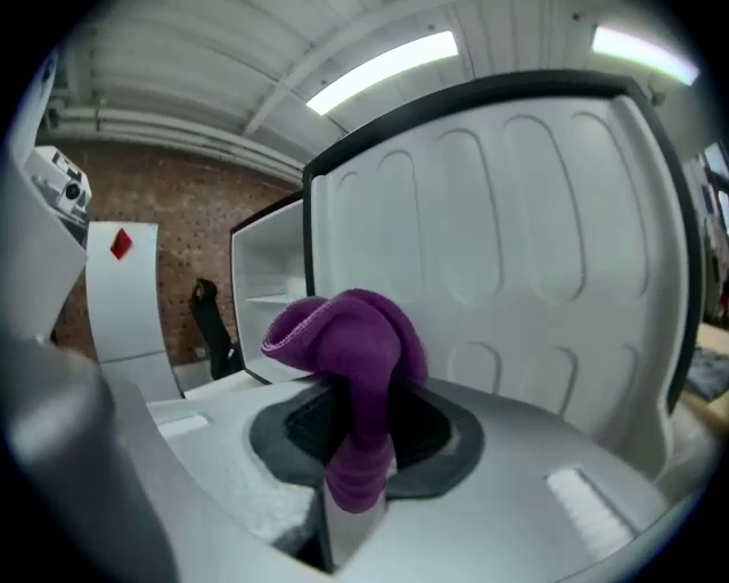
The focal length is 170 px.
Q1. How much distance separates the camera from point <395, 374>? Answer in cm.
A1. 9.4 cm

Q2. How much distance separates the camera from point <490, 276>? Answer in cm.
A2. 10.3 cm

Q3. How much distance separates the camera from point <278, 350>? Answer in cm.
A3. 9.3 cm

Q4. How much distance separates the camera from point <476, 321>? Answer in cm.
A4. 11.1 cm

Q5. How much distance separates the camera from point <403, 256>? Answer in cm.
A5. 14.0 cm

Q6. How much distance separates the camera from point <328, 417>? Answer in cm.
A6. 7.2 cm

